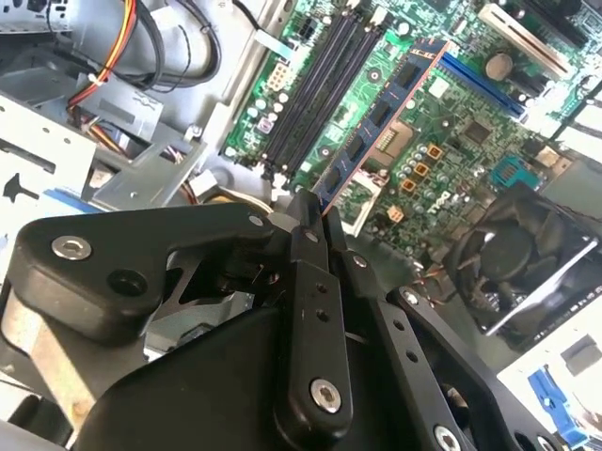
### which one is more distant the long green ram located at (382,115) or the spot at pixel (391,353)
long green ram located at (382,115)

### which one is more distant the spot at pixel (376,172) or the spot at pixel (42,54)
spot at pixel (376,172)

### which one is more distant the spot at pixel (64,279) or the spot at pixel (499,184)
spot at pixel (499,184)

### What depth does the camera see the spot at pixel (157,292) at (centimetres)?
6.9

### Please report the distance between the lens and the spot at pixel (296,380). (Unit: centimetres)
6.2

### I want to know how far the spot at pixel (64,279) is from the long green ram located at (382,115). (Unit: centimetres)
12.0

